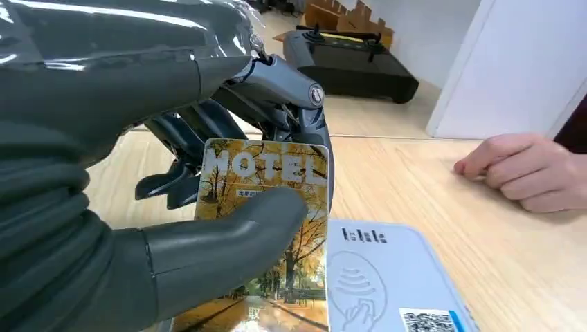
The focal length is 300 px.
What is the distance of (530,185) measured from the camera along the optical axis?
0.812 feet

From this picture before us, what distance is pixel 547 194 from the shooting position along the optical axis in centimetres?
24.6

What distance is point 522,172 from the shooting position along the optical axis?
252mm

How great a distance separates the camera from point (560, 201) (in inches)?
9.52

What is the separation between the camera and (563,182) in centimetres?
23.8

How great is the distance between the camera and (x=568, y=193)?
239 millimetres

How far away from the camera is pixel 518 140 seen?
261 millimetres

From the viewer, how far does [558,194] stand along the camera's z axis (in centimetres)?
24.2

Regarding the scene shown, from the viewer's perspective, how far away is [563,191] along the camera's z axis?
0.241 m
